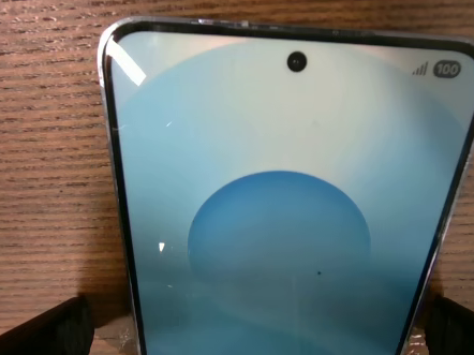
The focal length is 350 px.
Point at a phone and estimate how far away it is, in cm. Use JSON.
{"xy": [292, 131], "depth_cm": 6.9}
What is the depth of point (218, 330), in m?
0.093
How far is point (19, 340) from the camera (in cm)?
6.8
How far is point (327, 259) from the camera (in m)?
0.083
